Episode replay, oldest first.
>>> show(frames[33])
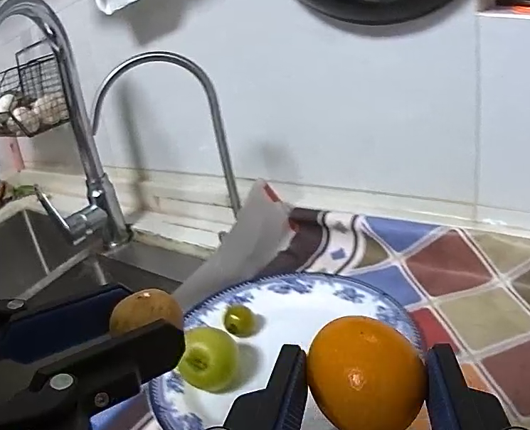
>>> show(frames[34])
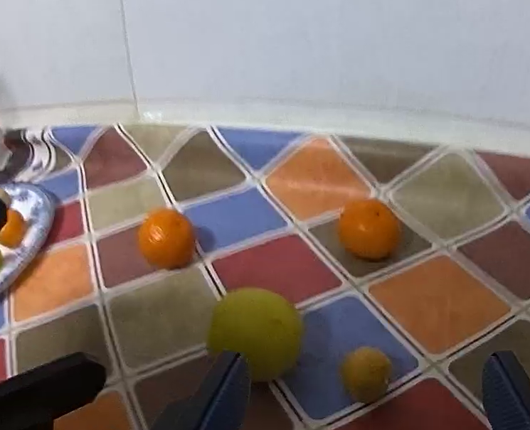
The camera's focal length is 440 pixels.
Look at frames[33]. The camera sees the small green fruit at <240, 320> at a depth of 374 mm.
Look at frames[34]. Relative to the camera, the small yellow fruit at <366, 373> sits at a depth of 198 mm.
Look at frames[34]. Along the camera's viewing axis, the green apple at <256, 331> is 211 mm out.
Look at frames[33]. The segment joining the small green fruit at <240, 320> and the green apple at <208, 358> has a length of 66 mm.
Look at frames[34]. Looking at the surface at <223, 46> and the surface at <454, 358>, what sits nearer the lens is the surface at <454, 358>.
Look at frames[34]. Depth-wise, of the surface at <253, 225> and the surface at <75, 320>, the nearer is the surface at <75, 320>.
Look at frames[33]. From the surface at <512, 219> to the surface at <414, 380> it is 338 mm.
